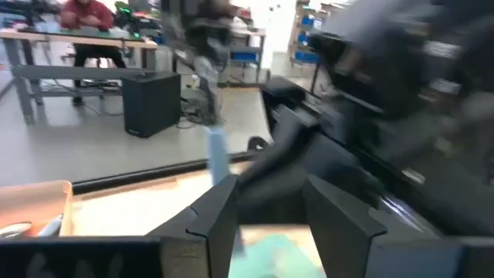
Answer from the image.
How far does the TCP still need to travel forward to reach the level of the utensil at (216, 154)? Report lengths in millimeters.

19 mm

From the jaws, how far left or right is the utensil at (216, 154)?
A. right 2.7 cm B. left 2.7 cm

B.

